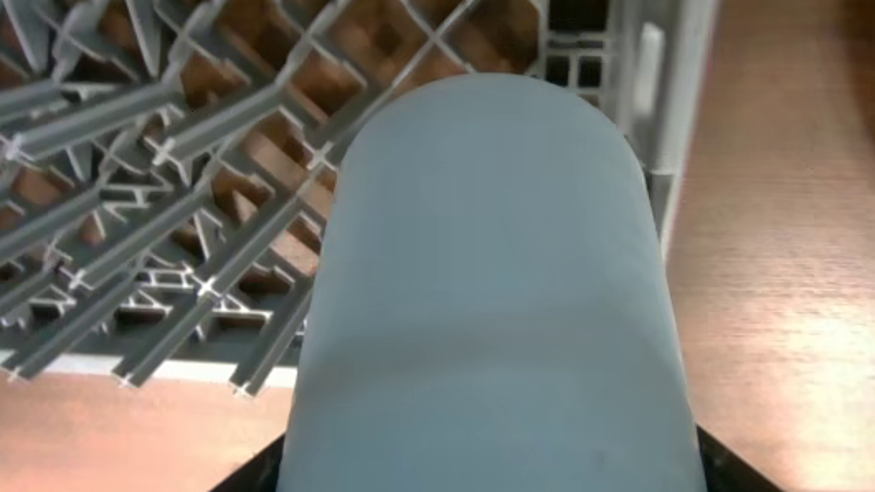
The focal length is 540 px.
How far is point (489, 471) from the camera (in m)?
0.061
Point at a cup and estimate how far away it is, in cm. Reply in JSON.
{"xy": [489, 298], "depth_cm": 7.2}
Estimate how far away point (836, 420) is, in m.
0.336
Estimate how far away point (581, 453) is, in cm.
6.3
